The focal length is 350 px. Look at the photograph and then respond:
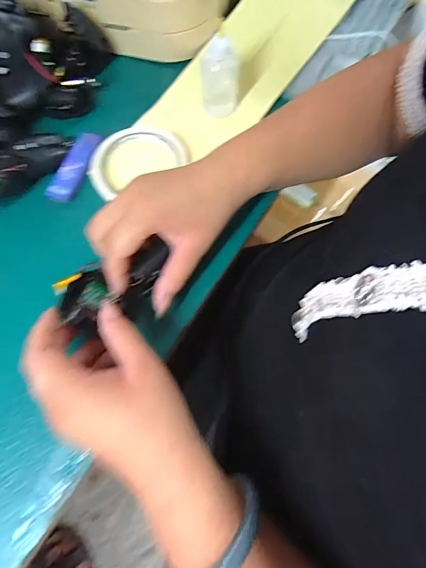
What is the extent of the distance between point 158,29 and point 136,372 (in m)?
0.352

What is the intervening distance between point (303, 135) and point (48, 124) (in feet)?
0.871

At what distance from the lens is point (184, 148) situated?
0.354m

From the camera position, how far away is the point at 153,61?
38.2cm

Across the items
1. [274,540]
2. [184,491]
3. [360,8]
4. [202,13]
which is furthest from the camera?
[360,8]

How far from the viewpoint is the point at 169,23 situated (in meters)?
0.335

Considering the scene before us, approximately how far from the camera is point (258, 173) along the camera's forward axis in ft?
0.903

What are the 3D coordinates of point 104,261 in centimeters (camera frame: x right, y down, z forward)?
(-8.6, -2.1, 27.2)

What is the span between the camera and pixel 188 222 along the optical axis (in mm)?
260

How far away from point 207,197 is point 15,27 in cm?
26.5

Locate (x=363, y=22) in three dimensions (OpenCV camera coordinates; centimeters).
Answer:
(18.4, -32.3, 39.2)

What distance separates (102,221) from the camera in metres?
0.261

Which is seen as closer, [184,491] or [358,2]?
[184,491]

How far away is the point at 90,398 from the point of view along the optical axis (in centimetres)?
22.8

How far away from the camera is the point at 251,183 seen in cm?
27.7

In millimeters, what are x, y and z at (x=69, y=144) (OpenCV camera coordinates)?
(-155, -153, 349)

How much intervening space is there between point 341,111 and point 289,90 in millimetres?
107

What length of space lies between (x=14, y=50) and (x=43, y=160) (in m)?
0.114

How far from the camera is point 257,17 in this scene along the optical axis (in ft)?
1.237

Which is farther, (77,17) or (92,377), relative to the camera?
(77,17)

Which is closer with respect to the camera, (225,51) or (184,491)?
(184,491)

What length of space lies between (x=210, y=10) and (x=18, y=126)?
23.6 cm

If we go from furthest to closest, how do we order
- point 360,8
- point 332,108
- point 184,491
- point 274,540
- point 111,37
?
point 360,8, point 111,37, point 332,108, point 274,540, point 184,491
